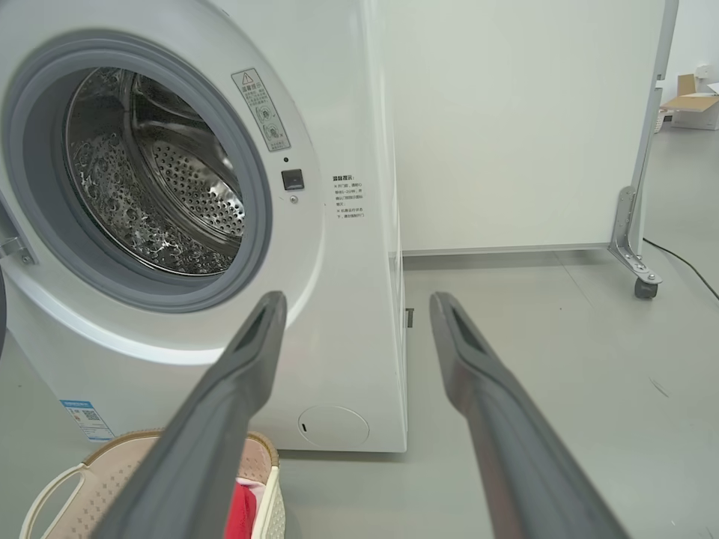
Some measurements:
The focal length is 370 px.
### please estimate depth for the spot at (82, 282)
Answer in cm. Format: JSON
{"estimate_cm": 44.3}

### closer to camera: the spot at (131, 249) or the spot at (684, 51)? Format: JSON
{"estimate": "spot at (131, 249)"}

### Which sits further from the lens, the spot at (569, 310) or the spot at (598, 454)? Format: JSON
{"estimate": "spot at (569, 310)"}

